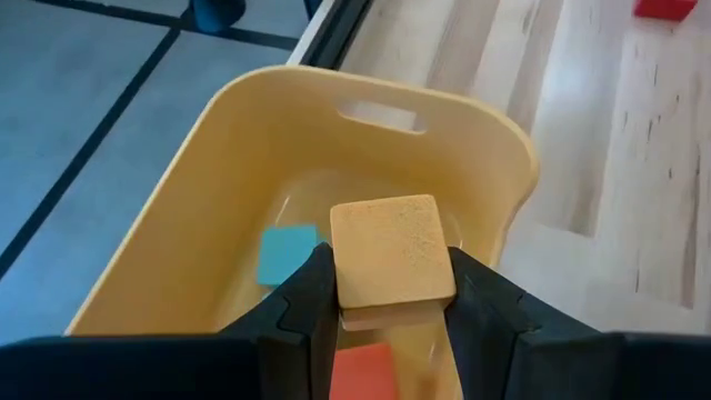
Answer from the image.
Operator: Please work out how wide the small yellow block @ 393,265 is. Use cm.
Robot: 2.8 centimeters.
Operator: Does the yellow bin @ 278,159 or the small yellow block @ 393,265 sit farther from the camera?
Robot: The yellow bin.
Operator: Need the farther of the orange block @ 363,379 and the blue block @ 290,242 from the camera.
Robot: The blue block.
